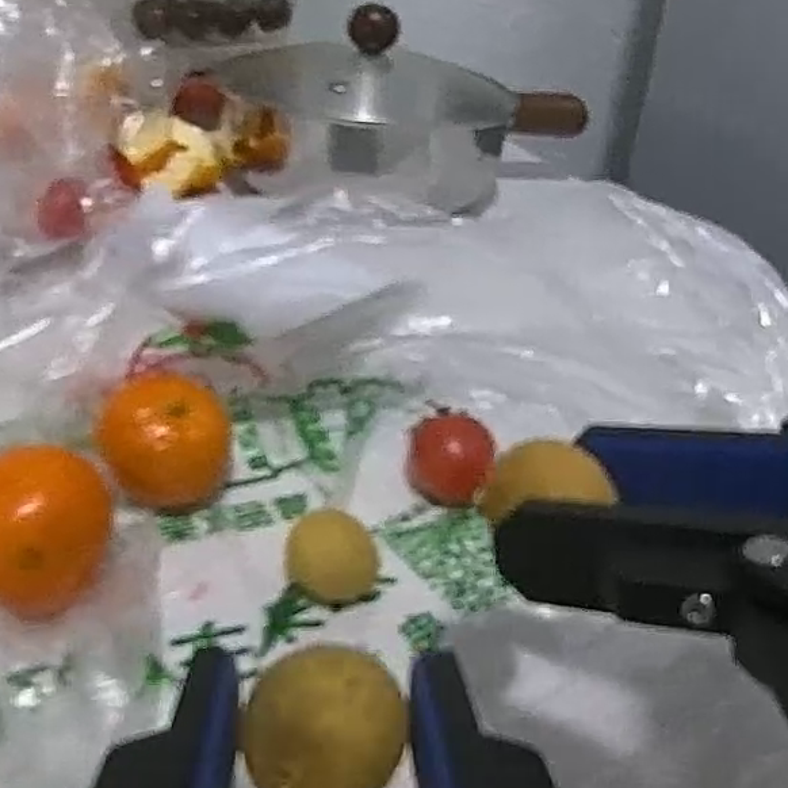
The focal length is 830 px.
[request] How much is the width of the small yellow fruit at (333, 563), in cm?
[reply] 2.5 cm
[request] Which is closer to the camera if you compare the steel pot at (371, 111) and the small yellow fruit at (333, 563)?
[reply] the small yellow fruit
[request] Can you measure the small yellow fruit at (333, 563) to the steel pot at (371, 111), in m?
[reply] 0.258 m
